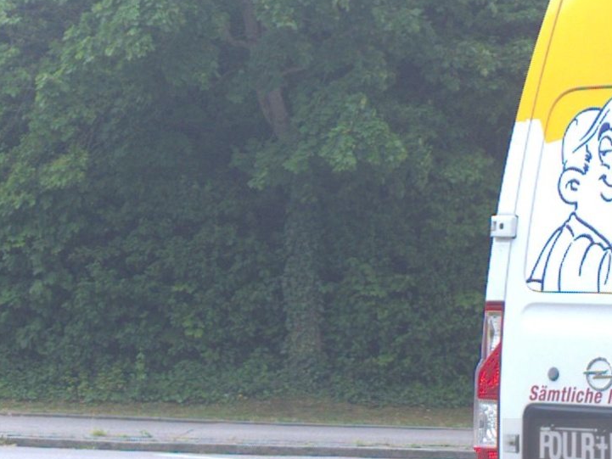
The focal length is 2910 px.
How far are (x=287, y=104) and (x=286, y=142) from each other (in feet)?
4.57

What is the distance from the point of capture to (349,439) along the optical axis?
2747 cm

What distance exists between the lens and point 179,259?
32561 mm

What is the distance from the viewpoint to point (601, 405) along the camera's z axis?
9.24 meters

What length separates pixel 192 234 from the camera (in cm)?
3207

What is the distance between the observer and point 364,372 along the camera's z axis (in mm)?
31872

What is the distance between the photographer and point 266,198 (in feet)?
105

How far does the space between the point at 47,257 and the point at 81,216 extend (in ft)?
2.06

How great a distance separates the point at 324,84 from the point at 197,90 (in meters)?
1.32

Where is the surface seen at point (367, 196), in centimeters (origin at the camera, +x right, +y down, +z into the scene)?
(66, -36, 3188)

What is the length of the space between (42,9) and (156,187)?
230 cm

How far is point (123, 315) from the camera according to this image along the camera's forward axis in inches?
1260

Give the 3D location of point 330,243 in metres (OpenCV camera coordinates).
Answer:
(0.27, 0.14, 31.82)

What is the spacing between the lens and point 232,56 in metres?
29.8

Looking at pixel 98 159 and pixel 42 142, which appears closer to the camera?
pixel 98 159

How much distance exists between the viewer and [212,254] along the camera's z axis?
31.9m

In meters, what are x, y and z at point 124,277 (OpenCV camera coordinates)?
(-2.00, 0.52, 31.86)

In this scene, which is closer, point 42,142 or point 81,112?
point 81,112

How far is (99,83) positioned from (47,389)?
12.9ft

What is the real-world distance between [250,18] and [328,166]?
173 cm
